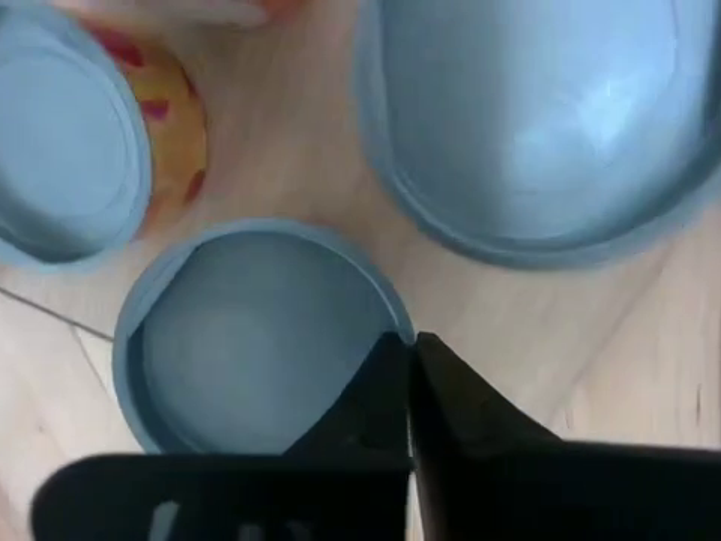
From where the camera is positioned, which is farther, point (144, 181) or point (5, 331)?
point (5, 331)

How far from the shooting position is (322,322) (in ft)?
0.386

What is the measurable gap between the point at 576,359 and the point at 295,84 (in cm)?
15.4

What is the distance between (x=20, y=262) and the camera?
4.92 inches

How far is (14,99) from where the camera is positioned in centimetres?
11.6

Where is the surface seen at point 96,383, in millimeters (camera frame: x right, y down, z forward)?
(-130, 56, 235)

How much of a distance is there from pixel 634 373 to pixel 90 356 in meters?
0.245

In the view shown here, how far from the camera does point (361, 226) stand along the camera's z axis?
151mm

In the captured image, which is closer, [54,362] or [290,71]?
[290,71]

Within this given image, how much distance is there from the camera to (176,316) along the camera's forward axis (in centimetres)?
11.9

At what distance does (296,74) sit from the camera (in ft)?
0.457

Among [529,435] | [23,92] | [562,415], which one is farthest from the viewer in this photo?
[562,415]

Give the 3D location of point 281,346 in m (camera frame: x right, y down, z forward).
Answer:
(-0.019, 0.019, 0.119)

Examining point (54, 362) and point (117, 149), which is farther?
point (54, 362)

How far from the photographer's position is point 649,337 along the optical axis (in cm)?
19.5

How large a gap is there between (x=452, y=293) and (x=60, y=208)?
0.113 metres

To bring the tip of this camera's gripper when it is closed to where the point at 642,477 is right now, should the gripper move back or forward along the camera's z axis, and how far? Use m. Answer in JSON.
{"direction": "back", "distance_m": 0.075}

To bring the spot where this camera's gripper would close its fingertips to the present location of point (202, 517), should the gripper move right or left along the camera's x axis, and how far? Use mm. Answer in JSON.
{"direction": "left", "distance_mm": 20}

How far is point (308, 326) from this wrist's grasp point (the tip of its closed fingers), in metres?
0.024

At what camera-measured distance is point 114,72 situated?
110mm

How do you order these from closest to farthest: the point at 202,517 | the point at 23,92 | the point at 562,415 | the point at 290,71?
the point at 202,517
the point at 23,92
the point at 290,71
the point at 562,415

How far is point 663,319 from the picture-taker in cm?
19.2

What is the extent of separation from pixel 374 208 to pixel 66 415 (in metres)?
0.206

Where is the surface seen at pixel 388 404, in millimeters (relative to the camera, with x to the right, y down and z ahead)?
(4, 20, 72)

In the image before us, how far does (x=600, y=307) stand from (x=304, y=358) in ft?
0.432

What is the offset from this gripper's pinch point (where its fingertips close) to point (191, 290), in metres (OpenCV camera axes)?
(-0.050, -0.014, 0.009)
